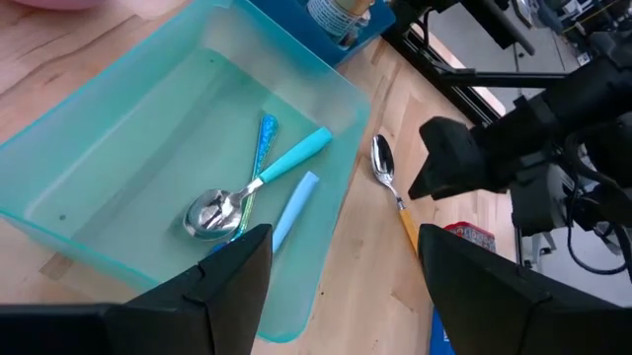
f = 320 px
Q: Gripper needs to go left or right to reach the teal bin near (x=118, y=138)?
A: left
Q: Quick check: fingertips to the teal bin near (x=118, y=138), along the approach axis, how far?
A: about 14.7 cm
